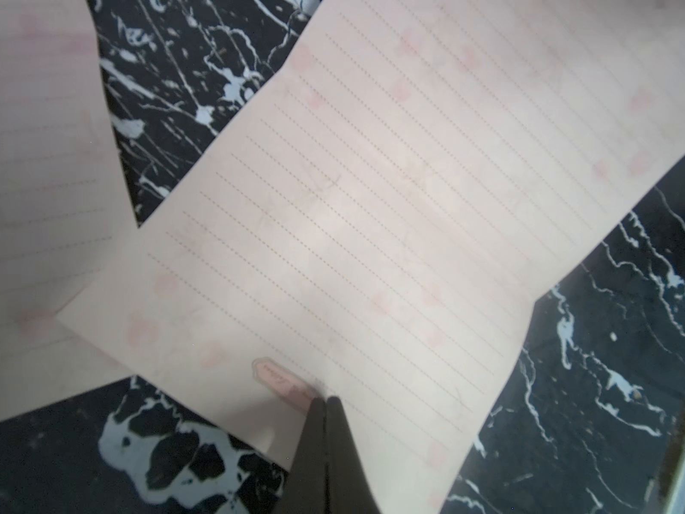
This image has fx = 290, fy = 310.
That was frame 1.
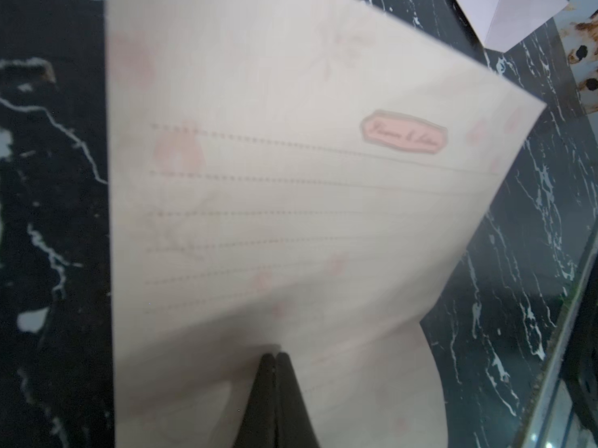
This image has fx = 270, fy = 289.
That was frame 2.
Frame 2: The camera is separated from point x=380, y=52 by 0.066 m.
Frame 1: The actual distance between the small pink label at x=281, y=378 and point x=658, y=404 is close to 0.183 m.
